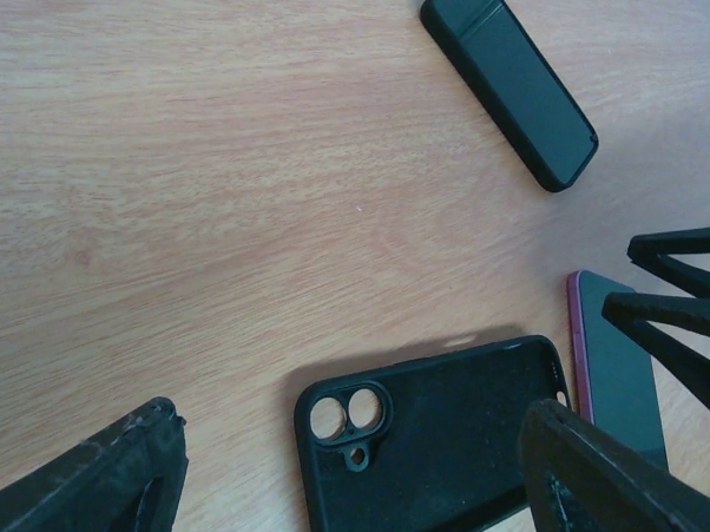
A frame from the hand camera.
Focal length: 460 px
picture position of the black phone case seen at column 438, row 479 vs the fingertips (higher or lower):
lower
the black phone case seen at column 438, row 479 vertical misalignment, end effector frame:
0.10 meters down
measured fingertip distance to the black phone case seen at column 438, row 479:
0.13 meters
